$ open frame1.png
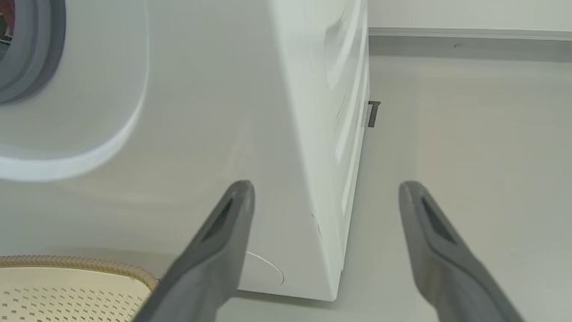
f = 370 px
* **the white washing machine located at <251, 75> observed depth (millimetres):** 210
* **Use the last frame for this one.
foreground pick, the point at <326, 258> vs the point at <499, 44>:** point at <326, 258>
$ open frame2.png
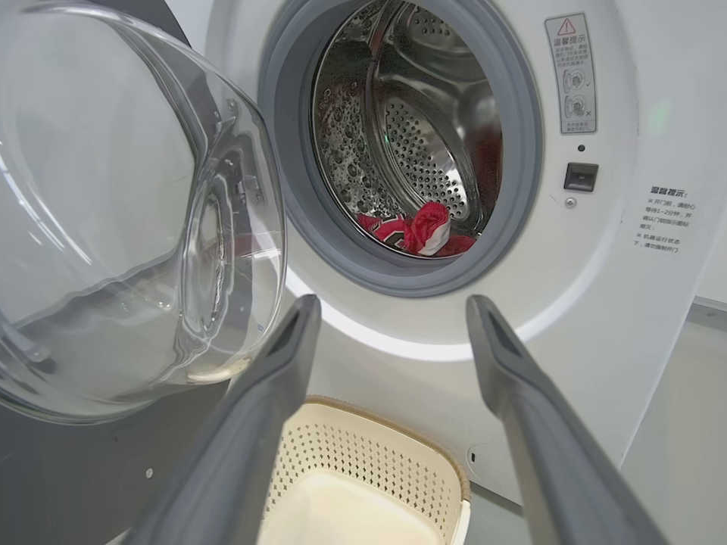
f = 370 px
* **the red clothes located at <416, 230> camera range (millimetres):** 465
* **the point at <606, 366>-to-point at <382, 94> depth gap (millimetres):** 379
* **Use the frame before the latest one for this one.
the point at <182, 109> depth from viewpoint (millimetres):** 242
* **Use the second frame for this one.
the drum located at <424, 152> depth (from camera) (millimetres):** 698
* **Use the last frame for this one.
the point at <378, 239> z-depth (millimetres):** 508
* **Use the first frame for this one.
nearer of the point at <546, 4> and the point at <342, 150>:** point at <342, 150>
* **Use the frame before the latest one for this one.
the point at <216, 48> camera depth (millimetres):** 203
